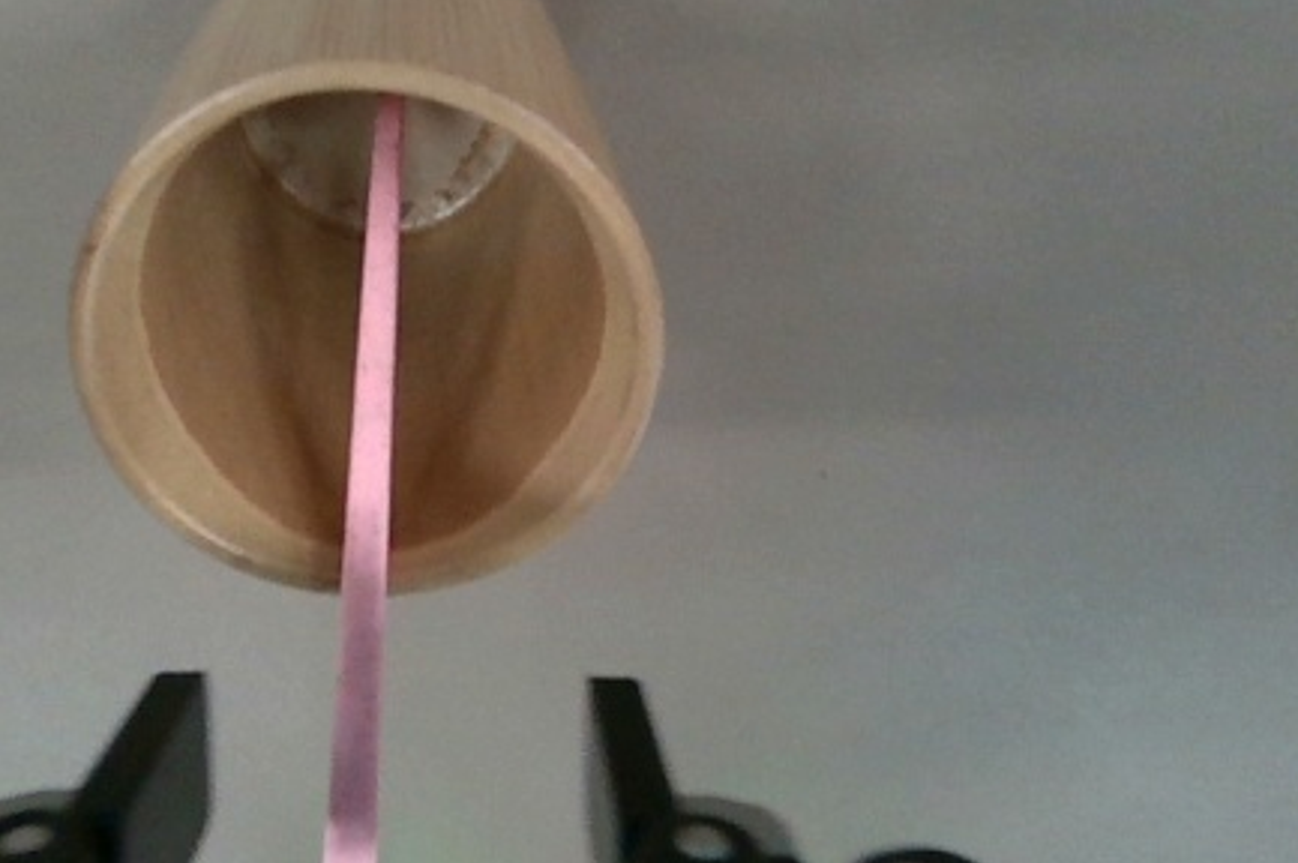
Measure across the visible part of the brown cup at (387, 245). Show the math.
Actual span ~ 7.6 cm
Endpoints: (76, 370), (610, 157)
Span in the image = sqrt((610 - 76)**2 + (370 - 157)**2) = 575 px
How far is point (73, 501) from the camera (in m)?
0.32
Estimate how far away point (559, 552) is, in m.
0.34
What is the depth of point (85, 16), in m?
0.26
